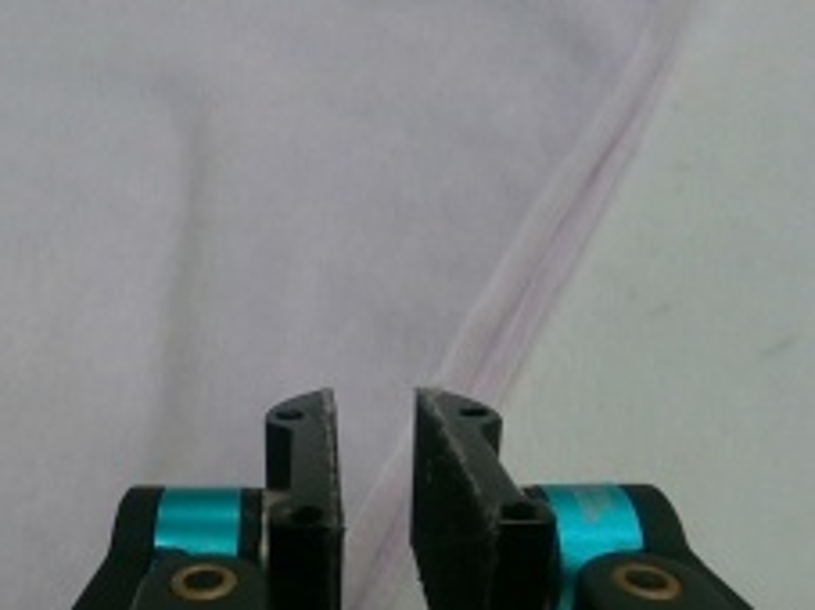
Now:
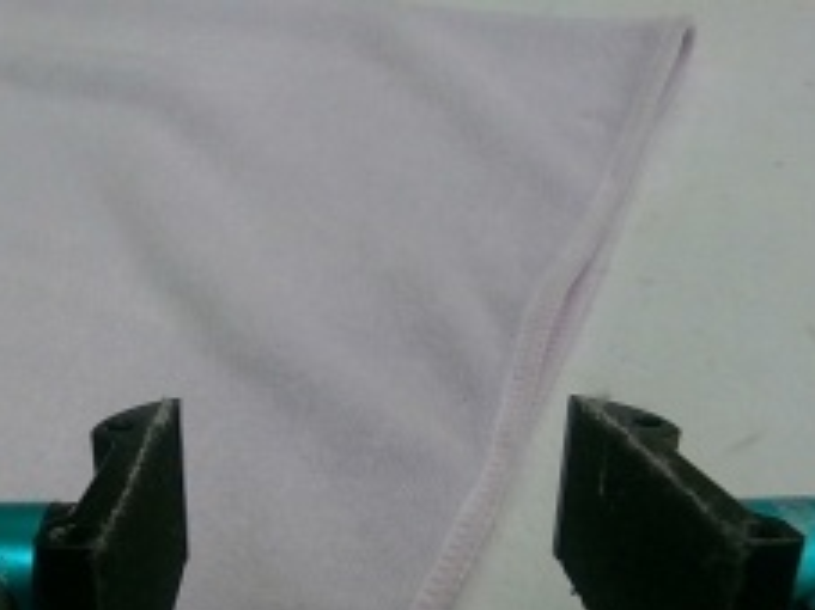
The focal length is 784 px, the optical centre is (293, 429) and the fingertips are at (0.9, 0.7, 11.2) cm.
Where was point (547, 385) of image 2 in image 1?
[560, 277]
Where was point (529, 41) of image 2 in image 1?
out of view
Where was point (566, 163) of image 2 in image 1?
[606, 16]
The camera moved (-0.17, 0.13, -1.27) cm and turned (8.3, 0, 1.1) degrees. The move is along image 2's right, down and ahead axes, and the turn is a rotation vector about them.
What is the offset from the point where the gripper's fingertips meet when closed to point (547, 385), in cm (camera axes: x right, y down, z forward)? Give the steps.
Match in image 1: (560, 277)
Lens distortion: small, but there's too little parallax to triangulate reliably
Estimated depth ≈ 18.6 cm
Right of the camera = (x − centre x) × depth / focal length = (547 − 293) × 18.6 / 784 = 6.0 cm
Down from the camera = (y − centre y) × depth / focal length = (385 − 429) × 18.6 / 784 = -1.0 cm
From the fingertips = (right, down, depth) − fingertips = (6.0, -1.0, 18.6) − (0.9, 0.7, 11.2) = (5.1, -1.7, 7.4) cm
Between the fingers? no
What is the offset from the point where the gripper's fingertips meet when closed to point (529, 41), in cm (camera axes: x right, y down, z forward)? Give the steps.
Match in image 1: out of view, so can't triangulate
Estimated depth ≈ 30.8 cm
Right of the camera ≈ 9.4 cm
Down from the camera ≈ -15.4 cm
From the fingertips = (right, down, depth) − fingertips = (9.4, -15.4, 30.8) − (0.9, 0.7, 11.2) = (8.5, -16.1, 19.6) cm
Between the fingers? no
